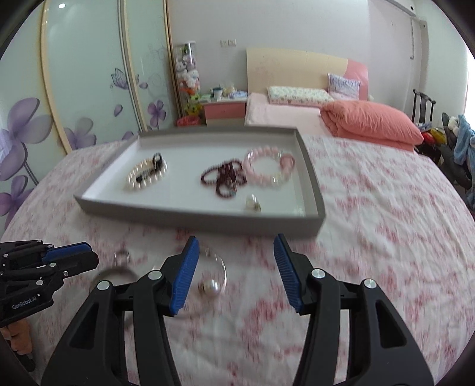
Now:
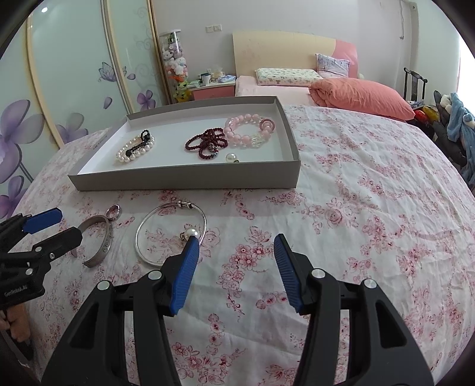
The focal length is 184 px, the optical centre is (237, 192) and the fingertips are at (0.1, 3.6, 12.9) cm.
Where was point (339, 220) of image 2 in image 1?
[356, 272]
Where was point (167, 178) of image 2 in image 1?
[183, 218]
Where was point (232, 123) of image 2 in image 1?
[252, 157]
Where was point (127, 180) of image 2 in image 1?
[138, 214]
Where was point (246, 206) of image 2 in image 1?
[266, 256]
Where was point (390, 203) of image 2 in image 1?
[403, 250]
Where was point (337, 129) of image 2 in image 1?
[355, 167]
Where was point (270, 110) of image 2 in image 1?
[289, 143]
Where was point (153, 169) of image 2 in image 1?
[167, 209]
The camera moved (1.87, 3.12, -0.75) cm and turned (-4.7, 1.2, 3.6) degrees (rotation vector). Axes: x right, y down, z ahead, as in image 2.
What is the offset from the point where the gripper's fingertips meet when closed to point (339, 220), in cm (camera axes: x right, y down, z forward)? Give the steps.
Match in image 1: (356, 272)
Lens distortion: too large to triangulate
Depth ≈ 14.8 cm
Right of the camera ≈ 9.4 cm
Down from the camera ≈ 2.6 cm
From the fingertips = (right, down, depth) - fingertips = (9.4, 2.6, 14.8) - (0.1, 3.6, 12.9) = (9.3, -1.0, 1.9) cm
Between the fingers? no
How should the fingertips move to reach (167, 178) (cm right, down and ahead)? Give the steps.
Match in image 1: (183, 218)
Lens distortion: too large to triangulate
Depth ≈ 18.0 cm
Right of the camera ≈ -7.2 cm
Down from the camera ≈ -1.5 cm
From the fingertips = (right, down, depth) - fingertips = (-7.2, -1.5, 18.0) - (0.1, 3.6, 12.9) = (-7.3, -5.1, 5.1) cm
Between the fingers? no
